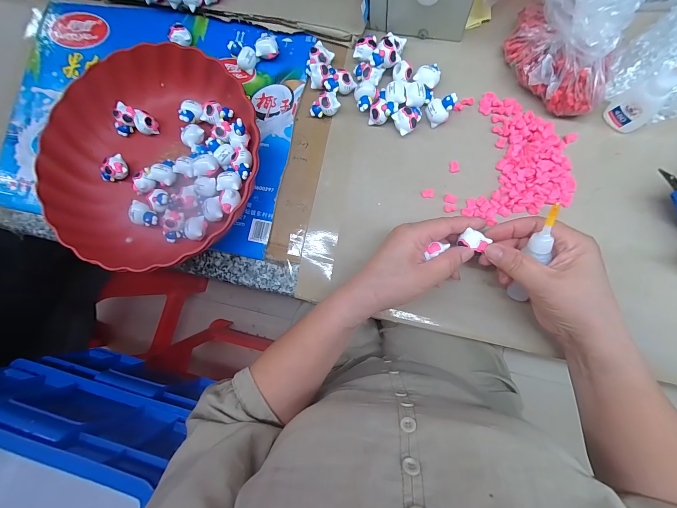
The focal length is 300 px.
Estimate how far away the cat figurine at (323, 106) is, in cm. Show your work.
Edge pixels: (311, 106), (340, 106)
Real span ≈ 3.3 cm
Span in the image = 340 - 311 = 29 px
Distance = focal length * real span / span in the image = 300 * 3.3 / 29 = 34.1 cm
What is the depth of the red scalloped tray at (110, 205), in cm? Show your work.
Edge pixels: (146, 44), (146, 270)
Real span ≈ 25.5 cm
Span in the image = 270 - 44 = 226 px
Distance = focal length * real span / span in the image = 300 * 25.5 / 226 = 33.8 cm
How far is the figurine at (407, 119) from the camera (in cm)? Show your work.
Edge pixels: (395, 126), (420, 110)
Real span ≈ 3.3 cm
Span in the image = sqrt((420 - 395)^2 + (126 - 110)^2) = 30 px
Distance = focal length * real span / span in the image = 300 * 3.3 / 30 = 33.0 cm
